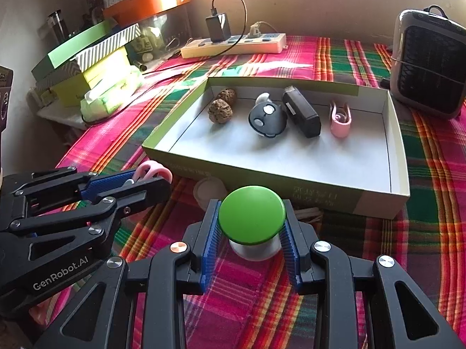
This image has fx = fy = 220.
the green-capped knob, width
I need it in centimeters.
3.2 centimetres.
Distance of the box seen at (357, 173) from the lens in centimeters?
17.9 centimetres.
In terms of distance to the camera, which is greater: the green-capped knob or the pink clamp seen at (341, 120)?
The pink clamp.
